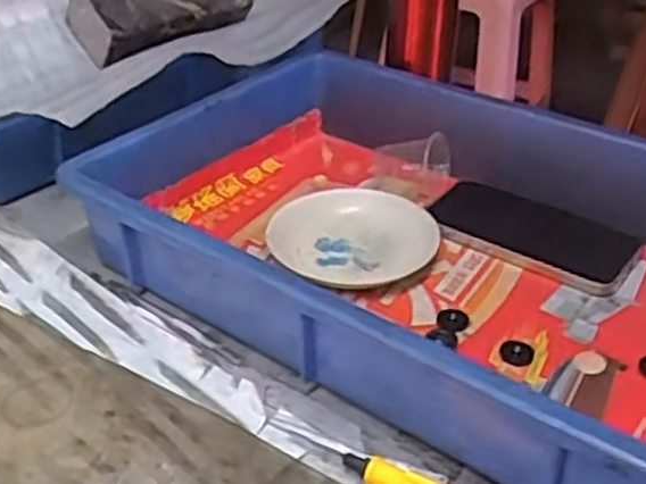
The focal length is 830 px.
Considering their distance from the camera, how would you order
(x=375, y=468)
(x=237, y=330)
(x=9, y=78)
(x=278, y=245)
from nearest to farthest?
(x=375, y=468) < (x=237, y=330) < (x=278, y=245) < (x=9, y=78)

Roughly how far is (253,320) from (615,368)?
214 mm

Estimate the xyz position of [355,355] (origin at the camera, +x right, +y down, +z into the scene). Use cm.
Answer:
(1.7, 5.9, 42.9)

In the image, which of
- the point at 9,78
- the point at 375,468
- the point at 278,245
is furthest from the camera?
the point at 9,78

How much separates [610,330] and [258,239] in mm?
246

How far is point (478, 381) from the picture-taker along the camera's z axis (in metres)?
0.378

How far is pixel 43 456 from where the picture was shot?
0.435 m

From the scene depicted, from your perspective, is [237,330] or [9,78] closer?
[237,330]

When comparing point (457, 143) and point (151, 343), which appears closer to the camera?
point (151, 343)

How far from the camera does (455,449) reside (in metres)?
0.435

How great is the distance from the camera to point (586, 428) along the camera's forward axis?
1.150 feet

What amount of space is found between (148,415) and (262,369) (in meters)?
0.074

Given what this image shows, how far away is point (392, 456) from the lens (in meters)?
0.439

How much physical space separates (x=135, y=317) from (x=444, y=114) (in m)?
0.283

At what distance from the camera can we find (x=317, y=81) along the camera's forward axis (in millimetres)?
703

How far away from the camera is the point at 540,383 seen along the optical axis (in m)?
0.482

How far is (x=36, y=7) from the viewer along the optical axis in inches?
26.14

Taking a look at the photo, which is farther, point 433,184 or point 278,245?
point 433,184

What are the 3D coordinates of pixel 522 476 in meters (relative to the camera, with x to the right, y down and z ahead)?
(0.098, 0.116, 0.412)

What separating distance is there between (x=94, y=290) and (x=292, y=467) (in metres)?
0.202

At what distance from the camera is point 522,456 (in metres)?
0.408

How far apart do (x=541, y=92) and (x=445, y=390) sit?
1.724m

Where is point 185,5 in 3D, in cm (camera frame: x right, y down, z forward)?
(-11.3, -19.6, 68.0)
